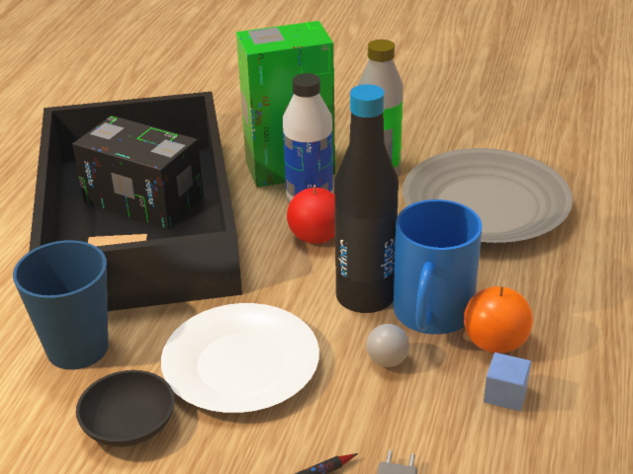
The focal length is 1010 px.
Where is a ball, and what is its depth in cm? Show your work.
Pixel: (388, 345)
Edge pixels: (366, 345), (408, 345)
Size in pixels = 408 − 366 = 42 px
Physical size ≈ 3.9 cm
Depth = focal length × physical size / size in pixels = 1010 × 3.9 / 42 = 93.8 cm
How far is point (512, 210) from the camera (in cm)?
112.6
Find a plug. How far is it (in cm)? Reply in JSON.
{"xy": [397, 468], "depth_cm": 81.7}
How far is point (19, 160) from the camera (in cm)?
124.2
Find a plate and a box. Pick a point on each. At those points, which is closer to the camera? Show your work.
Plate: at (239, 357), depth ≈ 94.5 cm
Box: at (139, 171), depth ≈ 108.3 cm
Comparison: 94.5 < 108.3
Closer to the camera: plate
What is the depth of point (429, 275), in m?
0.91
